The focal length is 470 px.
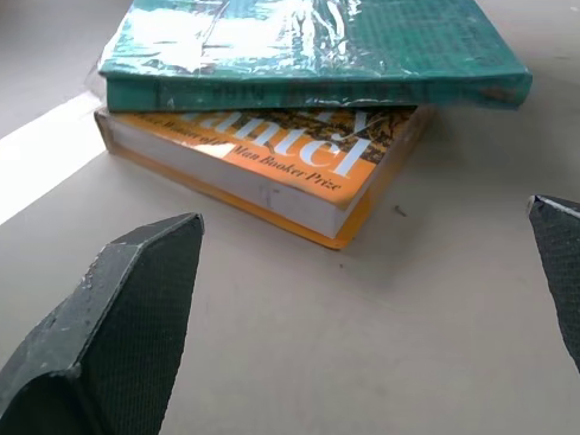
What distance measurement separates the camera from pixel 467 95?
254 millimetres

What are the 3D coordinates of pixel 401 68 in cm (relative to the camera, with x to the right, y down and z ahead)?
(6.2, -8.4, 25.4)

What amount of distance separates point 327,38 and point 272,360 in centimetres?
19.2

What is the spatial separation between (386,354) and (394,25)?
0.210m

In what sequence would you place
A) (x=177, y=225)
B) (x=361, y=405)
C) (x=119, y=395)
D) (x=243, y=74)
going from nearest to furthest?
1. (x=119, y=395)
2. (x=177, y=225)
3. (x=361, y=405)
4. (x=243, y=74)

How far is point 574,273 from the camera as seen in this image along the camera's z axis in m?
0.080

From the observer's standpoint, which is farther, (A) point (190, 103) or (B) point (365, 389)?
(A) point (190, 103)

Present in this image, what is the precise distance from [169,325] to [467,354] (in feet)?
0.473

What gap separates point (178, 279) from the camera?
88 mm

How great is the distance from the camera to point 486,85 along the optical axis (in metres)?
0.252

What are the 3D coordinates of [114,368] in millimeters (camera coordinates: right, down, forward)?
(-24, 20, 66)

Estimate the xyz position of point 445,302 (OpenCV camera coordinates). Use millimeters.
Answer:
(69, 38, 204)

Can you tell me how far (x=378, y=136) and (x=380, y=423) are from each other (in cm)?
14.1

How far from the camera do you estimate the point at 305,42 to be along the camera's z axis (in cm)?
27.6

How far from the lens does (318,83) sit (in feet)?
0.808

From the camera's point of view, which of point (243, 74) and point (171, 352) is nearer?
point (171, 352)

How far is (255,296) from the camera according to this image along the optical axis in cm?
20.4

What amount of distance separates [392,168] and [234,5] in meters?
0.161

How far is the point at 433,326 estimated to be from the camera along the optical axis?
0.643ft

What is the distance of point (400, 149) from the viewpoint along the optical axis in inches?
10.27

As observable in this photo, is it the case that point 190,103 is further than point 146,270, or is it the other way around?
point 190,103

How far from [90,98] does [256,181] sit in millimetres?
156

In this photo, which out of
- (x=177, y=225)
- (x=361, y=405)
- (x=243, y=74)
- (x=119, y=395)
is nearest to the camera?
(x=119, y=395)
